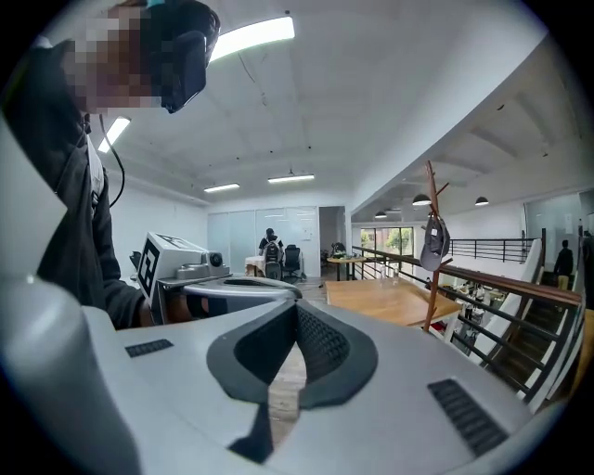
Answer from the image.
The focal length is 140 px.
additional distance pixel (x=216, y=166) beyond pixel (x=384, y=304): 2.82 m
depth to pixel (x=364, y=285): 1.45 m
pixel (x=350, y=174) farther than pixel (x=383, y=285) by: 2.67 m
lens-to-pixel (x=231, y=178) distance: 4.39 m
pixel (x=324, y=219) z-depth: 6.06 m
